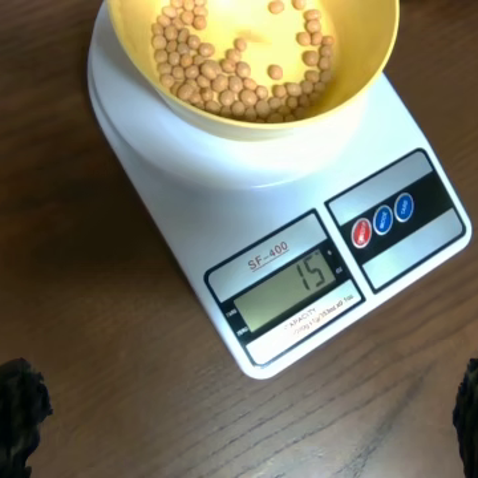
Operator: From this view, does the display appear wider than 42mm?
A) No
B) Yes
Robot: A
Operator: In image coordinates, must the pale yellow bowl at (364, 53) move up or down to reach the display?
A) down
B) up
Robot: A
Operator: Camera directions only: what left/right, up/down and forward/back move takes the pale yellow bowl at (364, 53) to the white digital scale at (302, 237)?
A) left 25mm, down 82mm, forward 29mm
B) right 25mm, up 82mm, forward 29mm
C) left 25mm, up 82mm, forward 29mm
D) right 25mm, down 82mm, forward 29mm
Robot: A
